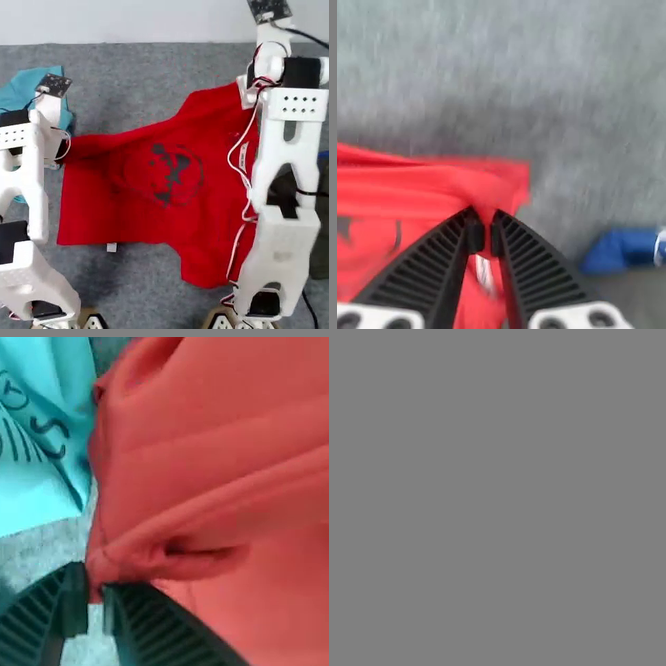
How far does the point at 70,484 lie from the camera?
13.6cm

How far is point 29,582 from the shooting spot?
15.4cm

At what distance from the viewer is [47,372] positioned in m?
0.123

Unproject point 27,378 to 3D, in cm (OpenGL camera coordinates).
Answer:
(-3.6, 3.3, -12.3)

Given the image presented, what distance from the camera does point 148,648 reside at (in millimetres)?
97

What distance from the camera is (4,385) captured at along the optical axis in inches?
4.68

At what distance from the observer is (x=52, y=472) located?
0.127 metres

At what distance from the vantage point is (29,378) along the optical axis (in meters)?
0.123

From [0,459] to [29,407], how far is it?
0.021 metres

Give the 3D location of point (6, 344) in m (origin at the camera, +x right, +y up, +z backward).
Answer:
(-0.041, 0.041, -0.120)

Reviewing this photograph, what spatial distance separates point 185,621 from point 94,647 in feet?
0.241

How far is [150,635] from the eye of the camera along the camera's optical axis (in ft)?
0.329

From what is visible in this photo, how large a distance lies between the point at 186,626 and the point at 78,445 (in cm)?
6.0

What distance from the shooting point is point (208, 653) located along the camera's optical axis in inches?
3.74

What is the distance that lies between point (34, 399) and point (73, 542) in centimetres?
4.9

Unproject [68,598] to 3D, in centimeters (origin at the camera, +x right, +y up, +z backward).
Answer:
(-2.2, -2.3, -11.1)

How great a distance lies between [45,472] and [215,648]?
0.203ft
